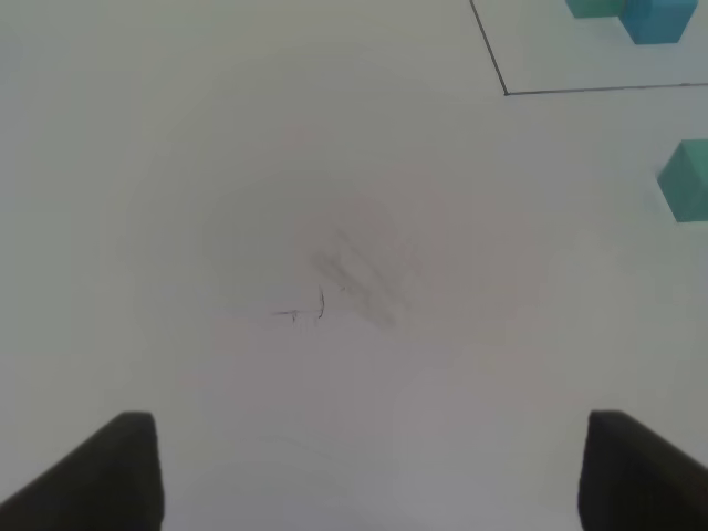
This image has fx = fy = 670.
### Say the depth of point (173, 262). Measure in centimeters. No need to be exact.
43cm.

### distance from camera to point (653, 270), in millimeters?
464mm.

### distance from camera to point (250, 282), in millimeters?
430mm.

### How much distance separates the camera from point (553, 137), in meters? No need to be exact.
0.53m.

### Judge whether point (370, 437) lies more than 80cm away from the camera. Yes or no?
No.

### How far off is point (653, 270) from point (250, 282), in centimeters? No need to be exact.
27cm.

